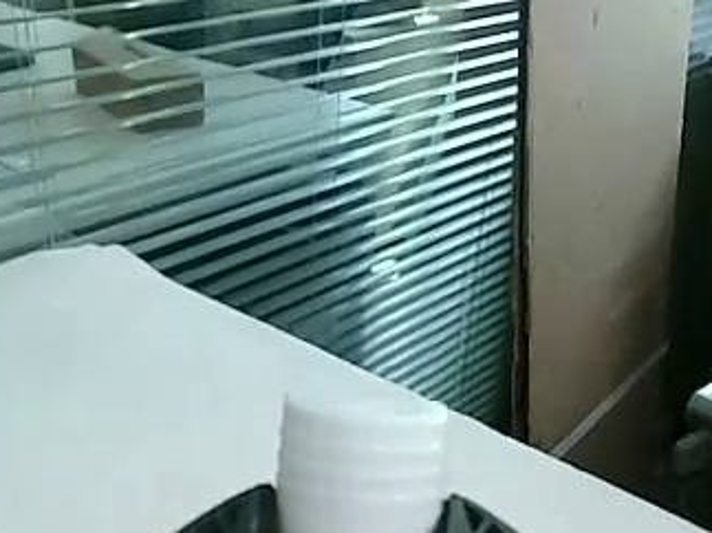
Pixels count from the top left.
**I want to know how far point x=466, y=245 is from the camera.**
1.339 meters

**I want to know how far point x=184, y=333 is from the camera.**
0.711 meters

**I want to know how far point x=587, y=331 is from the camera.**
1.338 meters

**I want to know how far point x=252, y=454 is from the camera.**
0.582 meters

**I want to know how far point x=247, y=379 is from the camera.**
0.659 meters

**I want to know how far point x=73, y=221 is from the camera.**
0.870 meters

